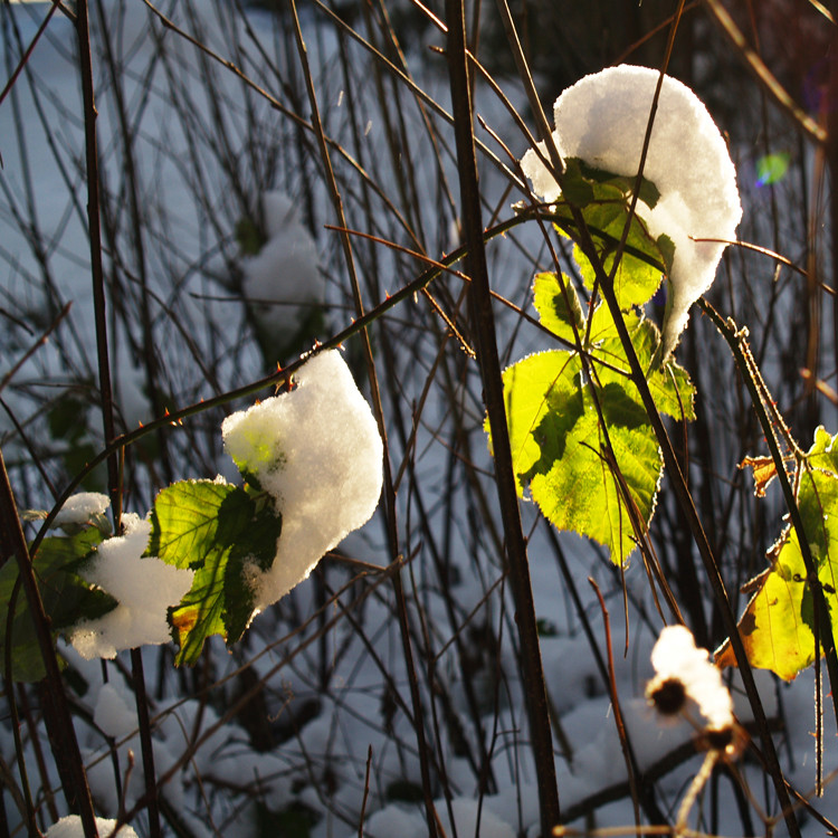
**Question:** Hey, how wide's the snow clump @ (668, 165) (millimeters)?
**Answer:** Probably around 51 millimeters.

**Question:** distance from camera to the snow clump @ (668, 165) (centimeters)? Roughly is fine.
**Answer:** I'd say 33 centimeters.

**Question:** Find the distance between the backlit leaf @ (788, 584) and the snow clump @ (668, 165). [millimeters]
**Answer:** About 127 millimeters, straight-line.

